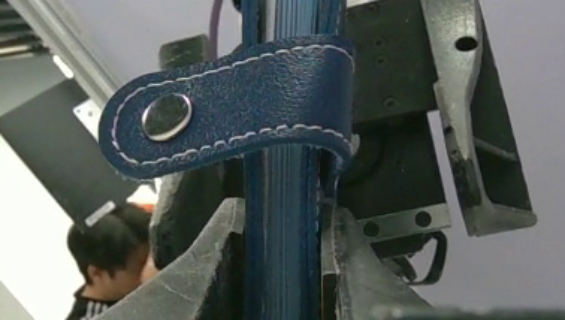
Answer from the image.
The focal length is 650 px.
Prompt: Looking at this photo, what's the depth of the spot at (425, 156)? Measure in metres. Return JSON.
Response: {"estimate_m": 0.26}

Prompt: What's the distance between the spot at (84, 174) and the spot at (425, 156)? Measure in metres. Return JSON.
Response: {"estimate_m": 0.80}

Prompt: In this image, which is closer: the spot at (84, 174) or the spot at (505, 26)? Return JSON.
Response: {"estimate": "spot at (505, 26)"}

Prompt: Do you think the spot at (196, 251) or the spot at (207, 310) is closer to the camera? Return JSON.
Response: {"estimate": "spot at (207, 310)"}

